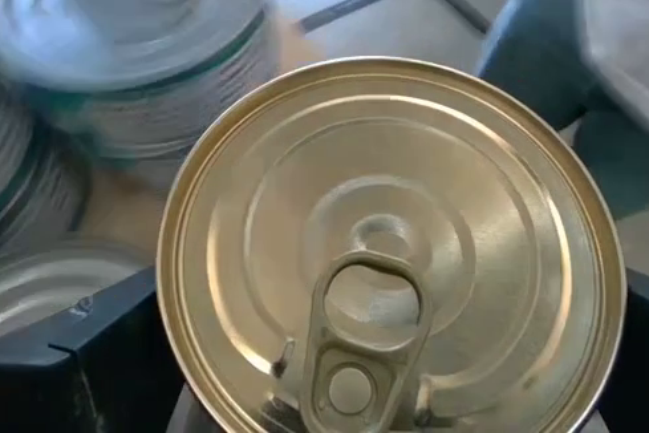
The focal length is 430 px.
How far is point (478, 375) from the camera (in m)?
0.075
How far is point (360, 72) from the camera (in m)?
0.093
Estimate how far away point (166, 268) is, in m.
0.077
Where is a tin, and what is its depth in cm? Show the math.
Pixel: (390, 272)
Endpoints: (158, 246), (617, 244)
Size in the image = sqrt((617 - 158)^2 + (246 - 244)^2) = 459 px
Physical size: about 8.5 cm
Distance = focal length * physical size / size in the image = 430 * 8.5 / 459 = 8.0 cm
